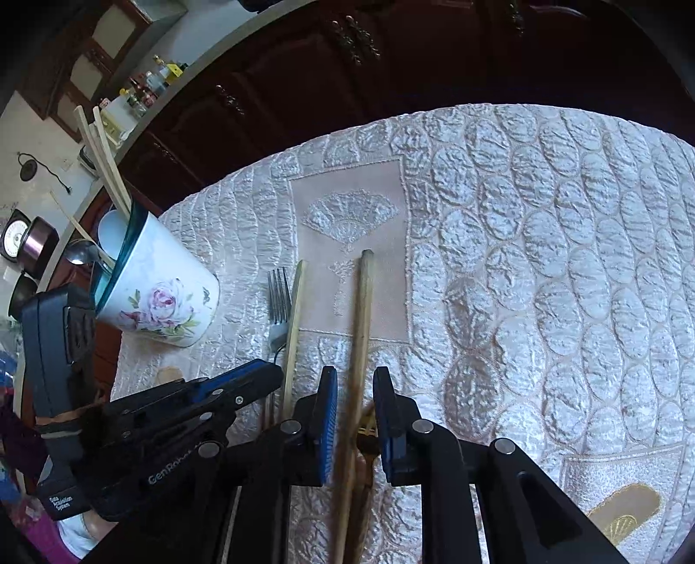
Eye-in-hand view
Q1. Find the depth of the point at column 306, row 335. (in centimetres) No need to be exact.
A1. 18 centimetres

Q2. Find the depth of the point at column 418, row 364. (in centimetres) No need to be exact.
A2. 14 centimetres

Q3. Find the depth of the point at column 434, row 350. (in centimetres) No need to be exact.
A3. 14 centimetres

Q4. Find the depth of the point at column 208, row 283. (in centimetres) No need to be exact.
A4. 24 centimetres

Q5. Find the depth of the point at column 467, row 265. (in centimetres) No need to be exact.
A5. 15 centimetres

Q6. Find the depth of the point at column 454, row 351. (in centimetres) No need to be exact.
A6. 14 centimetres

